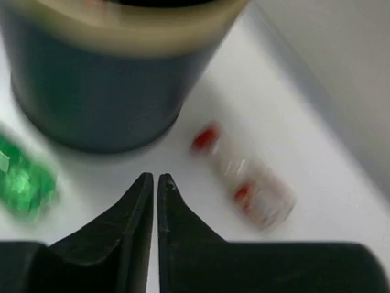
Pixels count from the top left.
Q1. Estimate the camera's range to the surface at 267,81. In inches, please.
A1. 21.3 inches

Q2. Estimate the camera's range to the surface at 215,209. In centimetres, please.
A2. 45.6 centimetres

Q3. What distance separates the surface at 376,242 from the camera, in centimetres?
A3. 51.5 centimetres

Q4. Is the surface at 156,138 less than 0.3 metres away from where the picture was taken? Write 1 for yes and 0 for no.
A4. 0

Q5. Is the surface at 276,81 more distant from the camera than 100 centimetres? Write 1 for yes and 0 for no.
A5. 0

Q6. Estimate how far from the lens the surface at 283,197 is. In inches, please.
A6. 19.0 inches

